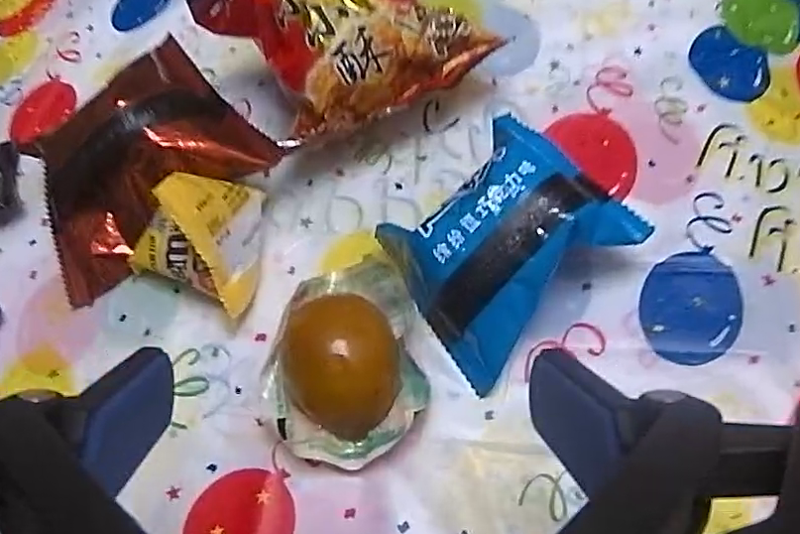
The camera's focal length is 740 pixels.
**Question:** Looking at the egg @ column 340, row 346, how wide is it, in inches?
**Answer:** The egg @ column 340, row 346: about 1.5 in.

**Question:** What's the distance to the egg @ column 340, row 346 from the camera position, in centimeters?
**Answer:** 22.3 cm, roughly.

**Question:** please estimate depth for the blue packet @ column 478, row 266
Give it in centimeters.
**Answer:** It's 22.7 cm away.

